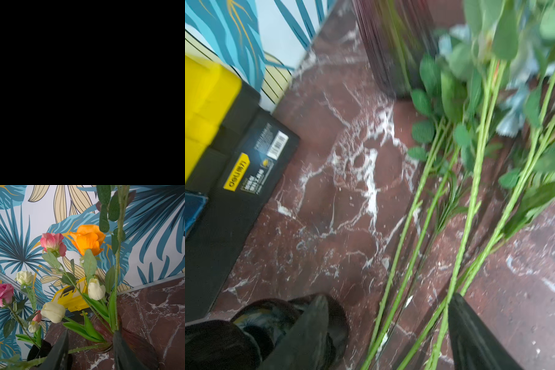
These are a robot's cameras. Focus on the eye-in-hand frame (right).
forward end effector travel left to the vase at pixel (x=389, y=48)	9.3 inches
